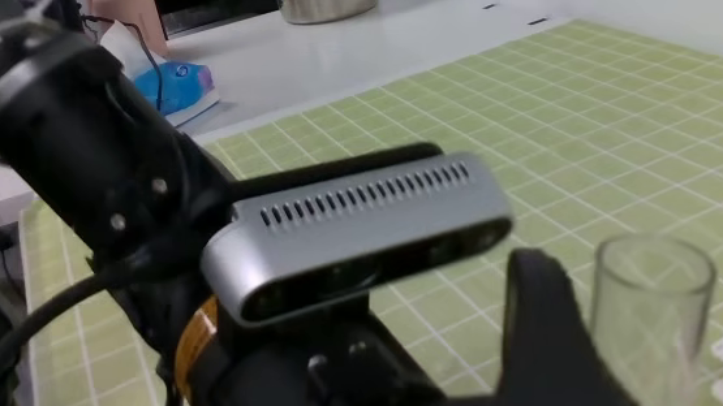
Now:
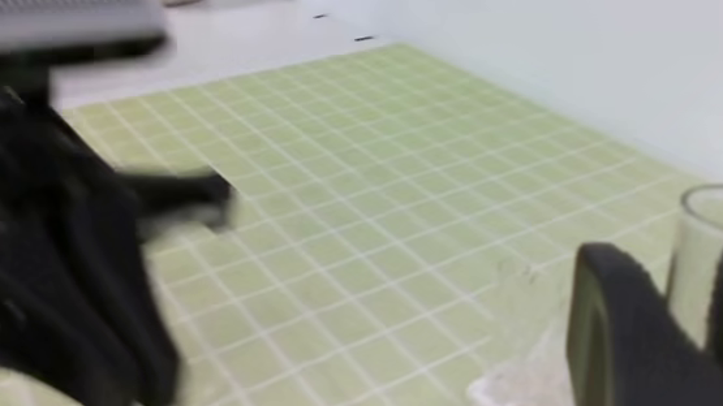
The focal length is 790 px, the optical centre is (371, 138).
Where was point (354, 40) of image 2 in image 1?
[528, 25]
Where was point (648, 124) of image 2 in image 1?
out of view
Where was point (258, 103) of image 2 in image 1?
[442, 96]
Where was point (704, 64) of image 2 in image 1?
out of view
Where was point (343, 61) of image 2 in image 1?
[520, 46]
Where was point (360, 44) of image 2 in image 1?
[534, 27]
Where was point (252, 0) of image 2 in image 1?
[420, 1]
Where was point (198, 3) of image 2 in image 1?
[369, 12]
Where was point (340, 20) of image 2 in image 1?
[511, 6]
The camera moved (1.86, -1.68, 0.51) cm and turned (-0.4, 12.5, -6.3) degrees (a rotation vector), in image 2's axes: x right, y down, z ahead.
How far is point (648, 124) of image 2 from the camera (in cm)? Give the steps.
Match in image 1: out of view, so can't triangulate
Depth by eye ~ 87.2 cm
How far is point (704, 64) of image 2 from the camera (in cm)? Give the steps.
Match in image 1: out of view, so can't triangulate
Depth by eye ~ 79.8 cm
